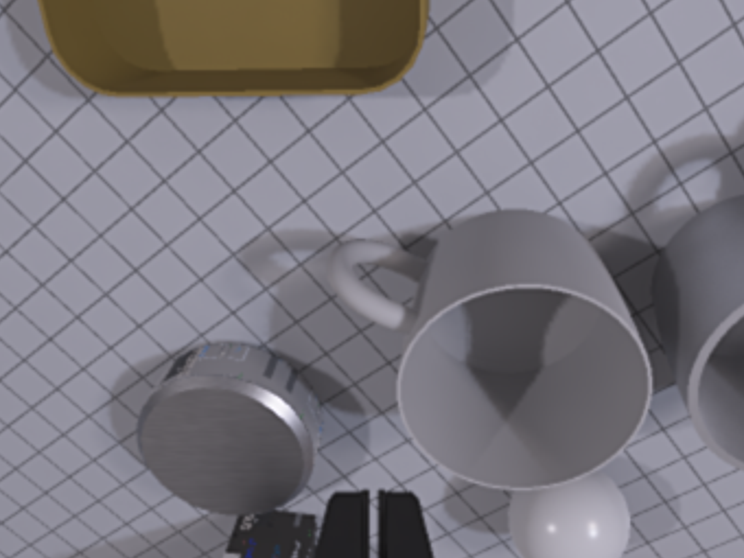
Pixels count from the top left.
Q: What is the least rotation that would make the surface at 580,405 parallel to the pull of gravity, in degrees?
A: 3
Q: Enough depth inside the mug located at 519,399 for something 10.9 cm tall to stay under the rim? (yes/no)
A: No.
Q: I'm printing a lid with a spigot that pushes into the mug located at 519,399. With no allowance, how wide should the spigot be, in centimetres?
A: 8.7
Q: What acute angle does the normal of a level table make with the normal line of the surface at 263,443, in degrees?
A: 0
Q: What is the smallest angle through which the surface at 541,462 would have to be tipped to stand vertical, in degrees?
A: 1
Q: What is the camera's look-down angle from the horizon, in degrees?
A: 62
